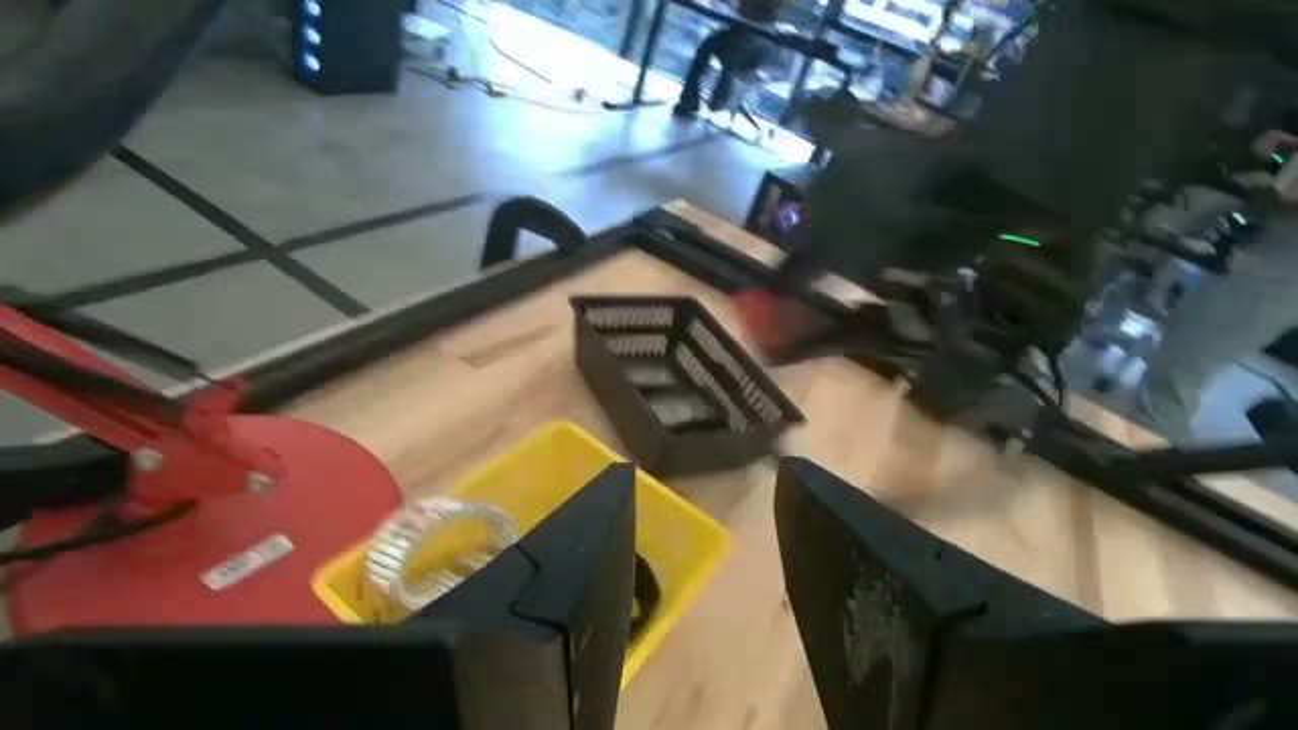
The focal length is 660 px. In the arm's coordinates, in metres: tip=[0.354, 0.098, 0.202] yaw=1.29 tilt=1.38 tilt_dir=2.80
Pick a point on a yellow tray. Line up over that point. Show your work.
Yellow tray: pixel (680, 532)
Spot straight below the gripper: below the image
Offset right in the image ≈ 0.052 m
Offset up in the image ≈ 0.159 m
Image right, in the arm's axes = (cos(yaw), sin(yaw)) = (cos(1.29), sin(1.29)) = (0.277, 0.961)
Image up, in the arm's axes = (-sin(yaw), cos(yaw)) = (-0.961, 0.277)
Move = offset right * image right + offset up * image up = 0.052 * (0.277, 0.961) + 0.159 * (-0.961, 0.277) = (-0.138, 0.094) m
Goal = tip + move = (0.354, 0.098) + (-0.138, 0.094) = (0.216, 0.192) m
Length of the move = sqrt((-0.138)^2 + 0.094^2) = 0.167 m
Lined up to begin with (within 0.02 m)? 0.167 >= 0.02, so no
